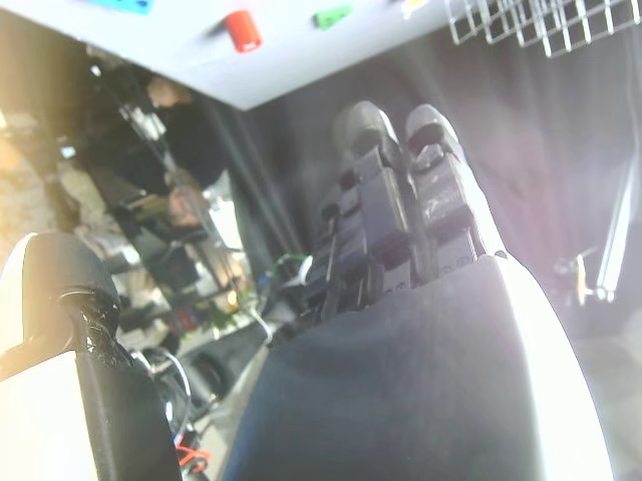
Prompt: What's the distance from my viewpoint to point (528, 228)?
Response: Roughly 35.6 in

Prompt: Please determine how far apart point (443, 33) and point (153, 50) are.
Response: Roughly 26.6 in

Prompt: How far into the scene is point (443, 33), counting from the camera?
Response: Roughly 29.9 in

